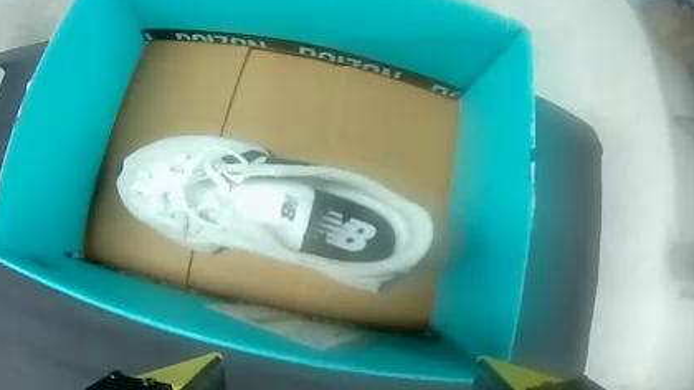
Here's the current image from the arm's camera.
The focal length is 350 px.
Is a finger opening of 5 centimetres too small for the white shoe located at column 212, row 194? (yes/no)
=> Yes.
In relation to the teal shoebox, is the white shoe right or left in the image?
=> Left.
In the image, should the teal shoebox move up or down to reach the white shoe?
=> Down.
